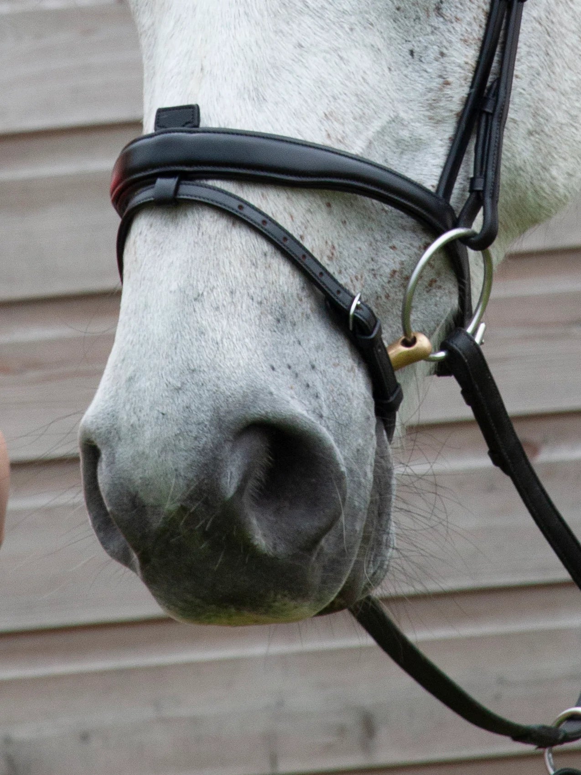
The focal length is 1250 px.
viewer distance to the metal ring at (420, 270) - 660 millimeters
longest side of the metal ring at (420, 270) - 73 millimeters
